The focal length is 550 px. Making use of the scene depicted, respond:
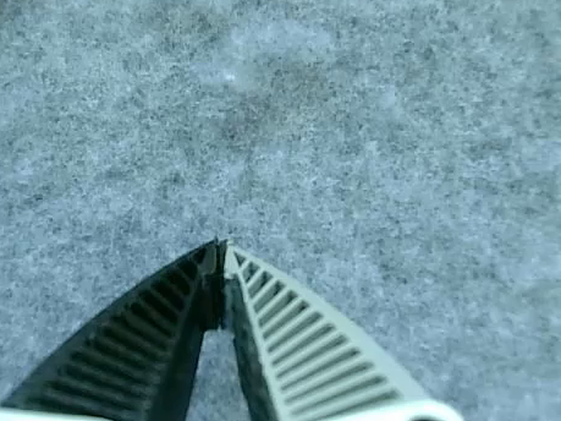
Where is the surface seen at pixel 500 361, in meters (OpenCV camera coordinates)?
(0.050, 0.034, 0.131)

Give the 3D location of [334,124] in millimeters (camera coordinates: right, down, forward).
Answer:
(13, -21, 134)

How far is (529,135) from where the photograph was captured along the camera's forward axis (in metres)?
0.131

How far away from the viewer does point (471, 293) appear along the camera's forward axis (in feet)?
0.430

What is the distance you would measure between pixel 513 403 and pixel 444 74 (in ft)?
0.251

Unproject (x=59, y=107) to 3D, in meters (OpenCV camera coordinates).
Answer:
(-0.057, -0.026, 0.138)

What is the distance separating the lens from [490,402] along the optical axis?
0.130m

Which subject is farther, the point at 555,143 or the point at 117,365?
the point at 555,143

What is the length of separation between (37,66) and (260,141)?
62mm

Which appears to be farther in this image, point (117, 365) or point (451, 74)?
point (451, 74)

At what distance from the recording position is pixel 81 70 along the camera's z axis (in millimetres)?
138

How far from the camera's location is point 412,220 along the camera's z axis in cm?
13.2

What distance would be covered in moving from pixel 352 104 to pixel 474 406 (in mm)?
74

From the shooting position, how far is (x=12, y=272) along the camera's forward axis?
13.8cm

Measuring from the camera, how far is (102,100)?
0.450 feet

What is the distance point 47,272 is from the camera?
0.137 m

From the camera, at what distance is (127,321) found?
100 mm

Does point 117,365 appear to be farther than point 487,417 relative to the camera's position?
No

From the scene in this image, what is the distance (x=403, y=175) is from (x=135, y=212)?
66mm

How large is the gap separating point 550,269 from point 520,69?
0.153 feet

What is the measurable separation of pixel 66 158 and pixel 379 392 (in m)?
0.096
